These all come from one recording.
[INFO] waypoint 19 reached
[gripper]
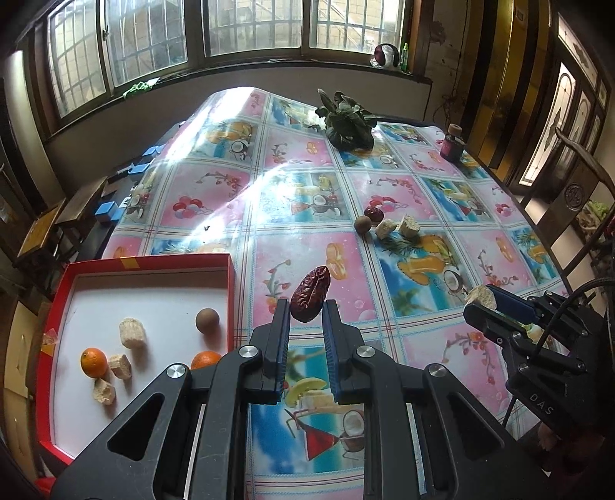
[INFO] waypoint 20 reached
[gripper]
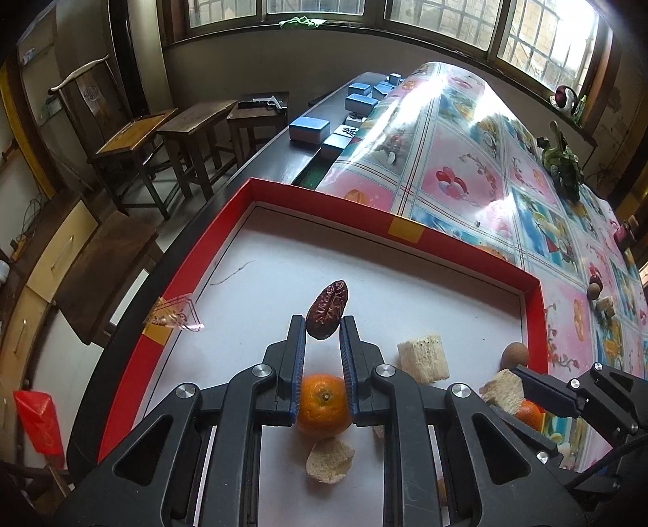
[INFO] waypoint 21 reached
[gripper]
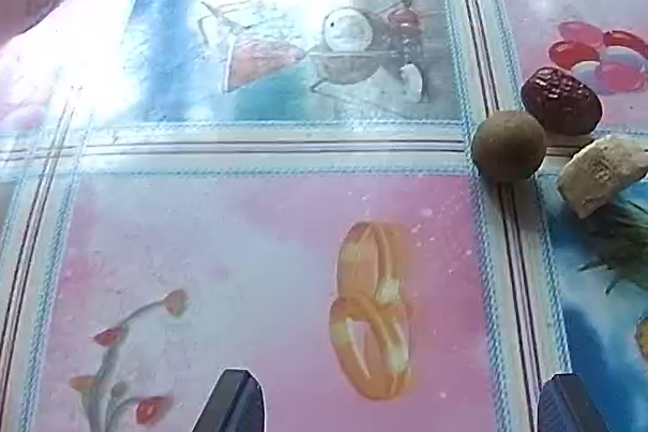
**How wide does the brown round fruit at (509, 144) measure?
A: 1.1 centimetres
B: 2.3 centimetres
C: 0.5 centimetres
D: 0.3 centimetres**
B

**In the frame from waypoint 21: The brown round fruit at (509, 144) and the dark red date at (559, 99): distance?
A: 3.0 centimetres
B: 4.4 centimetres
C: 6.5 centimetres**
A

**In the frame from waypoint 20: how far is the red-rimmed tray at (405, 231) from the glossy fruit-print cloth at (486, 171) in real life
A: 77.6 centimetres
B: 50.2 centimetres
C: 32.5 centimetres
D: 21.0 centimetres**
D

